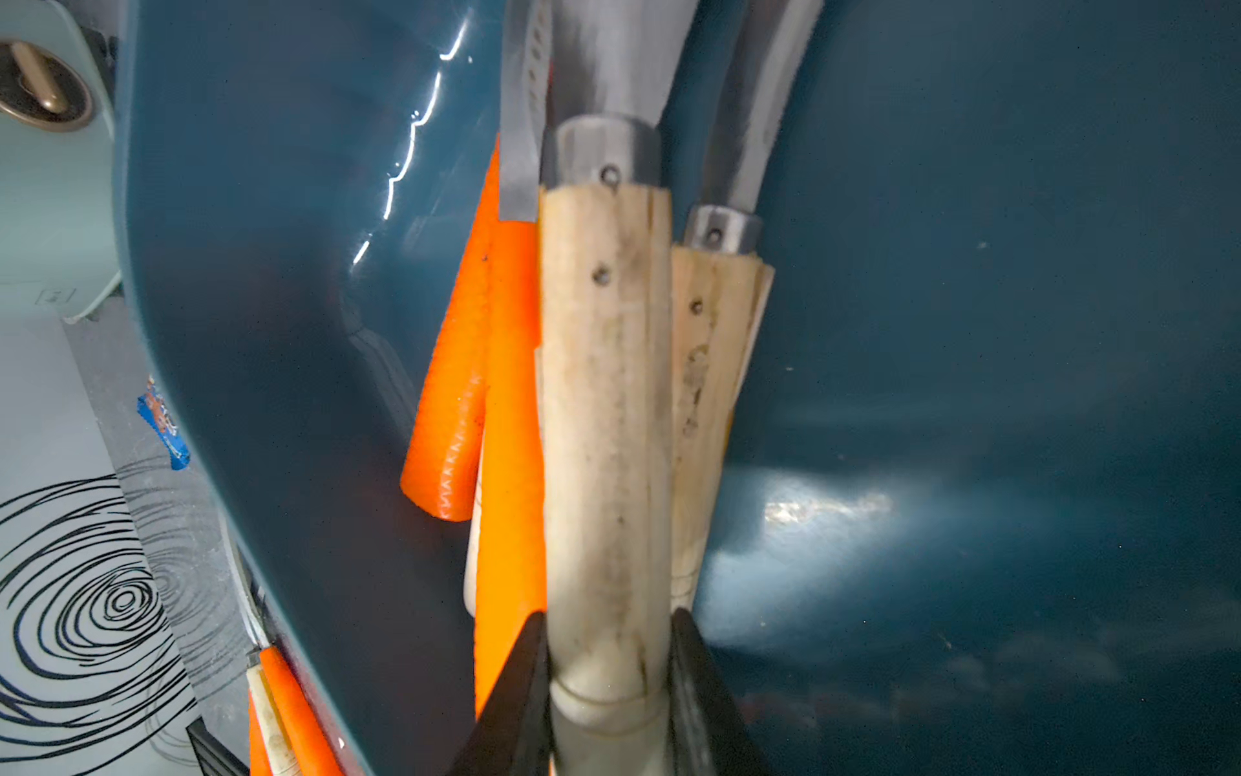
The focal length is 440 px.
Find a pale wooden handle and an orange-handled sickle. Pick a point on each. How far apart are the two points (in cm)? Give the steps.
Pale wooden handle: at (605, 359), depth ≈ 6.8 cm
Orange-handled sickle: at (307, 742), depth ≈ 33.5 cm
Gap across the image ≈ 34.9 cm
Depth gap = 33.5 - 6.8 = 26.7 cm
Straight-line distance = √(gap across the image² + depth gap²) = √(34.9² + 26.7²) = 43.9 cm
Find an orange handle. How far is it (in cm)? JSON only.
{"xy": [446, 445], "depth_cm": 15.2}
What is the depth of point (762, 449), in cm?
11.7
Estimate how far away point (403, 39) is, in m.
0.125
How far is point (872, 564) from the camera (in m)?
0.110
